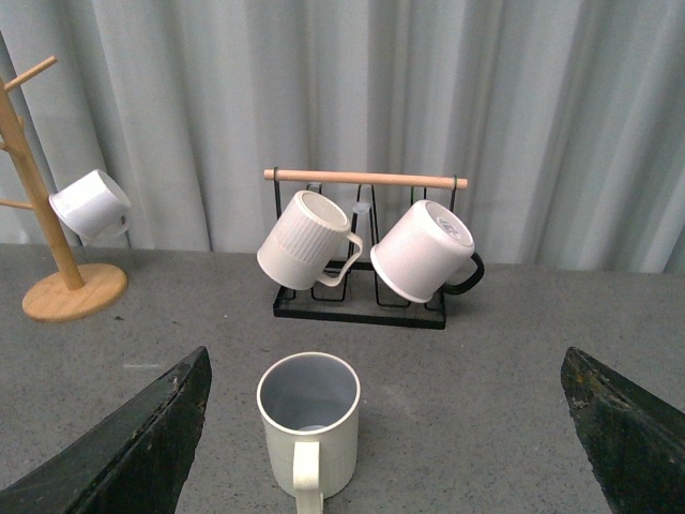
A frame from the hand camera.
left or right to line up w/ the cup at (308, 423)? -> left
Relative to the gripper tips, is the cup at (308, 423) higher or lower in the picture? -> lower
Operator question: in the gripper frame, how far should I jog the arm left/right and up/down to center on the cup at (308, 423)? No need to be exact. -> 4 centimetres left and 27 centimetres down
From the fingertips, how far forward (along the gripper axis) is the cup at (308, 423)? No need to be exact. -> 20 centimetres
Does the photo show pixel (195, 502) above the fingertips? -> no
